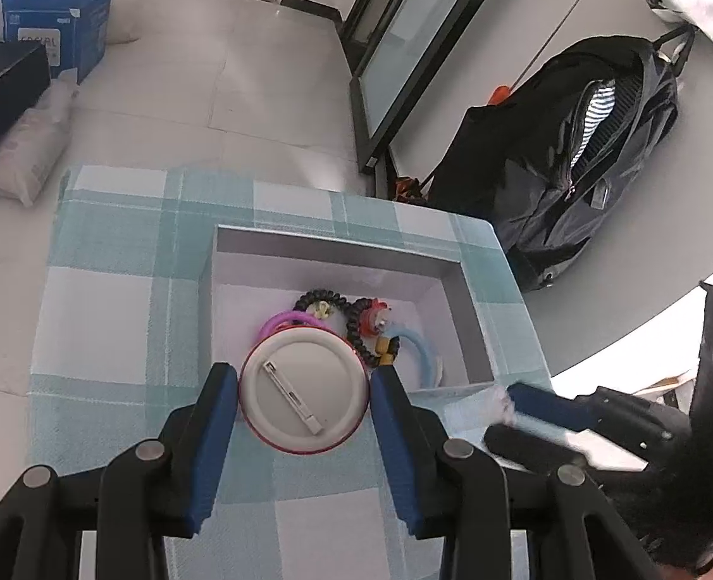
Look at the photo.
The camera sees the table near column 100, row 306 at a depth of 20.5 cm.
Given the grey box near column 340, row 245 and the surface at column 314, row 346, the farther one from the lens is the grey box near column 340, row 245.
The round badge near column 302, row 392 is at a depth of 11.9 cm.
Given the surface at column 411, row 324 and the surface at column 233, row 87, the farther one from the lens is the surface at column 233, row 87.
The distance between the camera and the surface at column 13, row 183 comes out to 51.5 cm.
